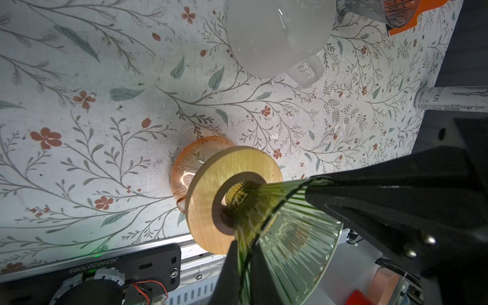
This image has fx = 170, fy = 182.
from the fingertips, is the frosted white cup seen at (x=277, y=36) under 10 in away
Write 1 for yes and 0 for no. 1
